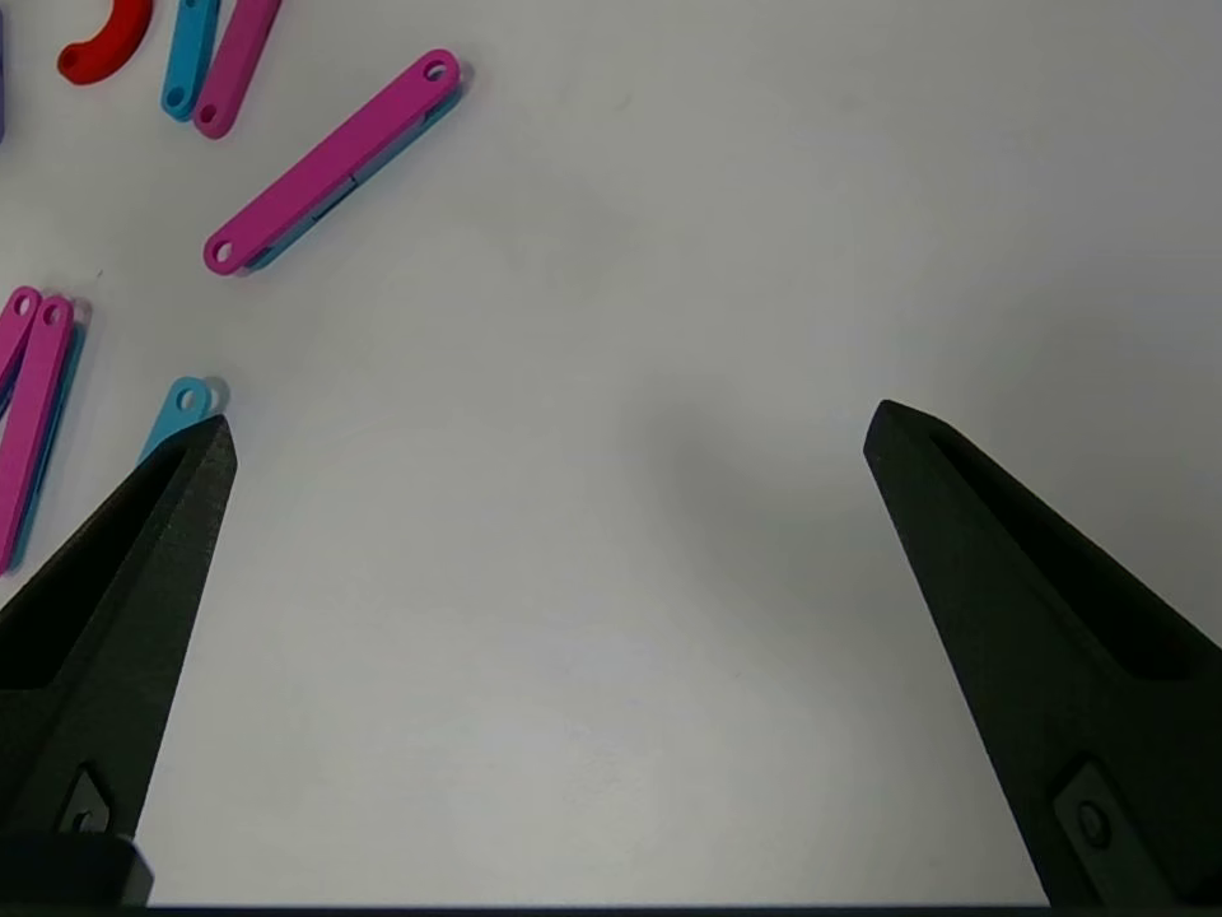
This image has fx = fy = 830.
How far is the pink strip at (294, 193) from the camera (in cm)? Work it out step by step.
True size ≈ 13.0 cm
Endpoints: (207, 266), (456, 60)
Apparent size = sqrt((456 - 207)^2 + (266 - 60)^2) = 323 px
Distance = focal length * true size / apparent size = 830 * 13.0 / 323 = 33.4 cm
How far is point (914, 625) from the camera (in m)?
0.246
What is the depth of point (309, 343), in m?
0.336
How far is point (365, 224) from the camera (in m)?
0.337
